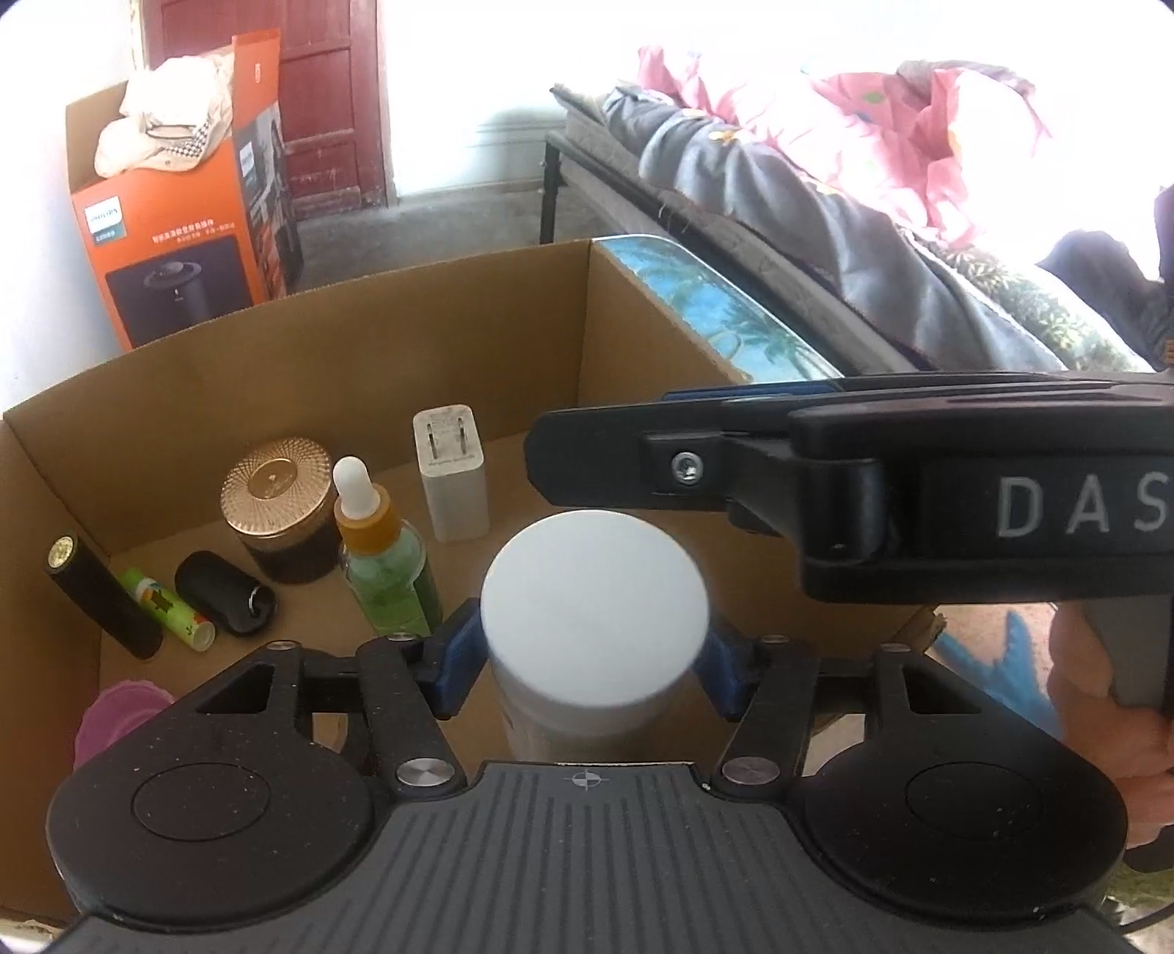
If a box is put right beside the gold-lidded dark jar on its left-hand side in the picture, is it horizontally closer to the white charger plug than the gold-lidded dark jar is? no
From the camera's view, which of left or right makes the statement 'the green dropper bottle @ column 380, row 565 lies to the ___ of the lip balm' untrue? left
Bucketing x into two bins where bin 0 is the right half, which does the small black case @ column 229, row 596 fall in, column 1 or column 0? column 1
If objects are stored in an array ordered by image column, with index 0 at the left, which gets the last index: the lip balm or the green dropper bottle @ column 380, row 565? the green dropper bottle
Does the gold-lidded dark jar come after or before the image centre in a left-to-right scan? before
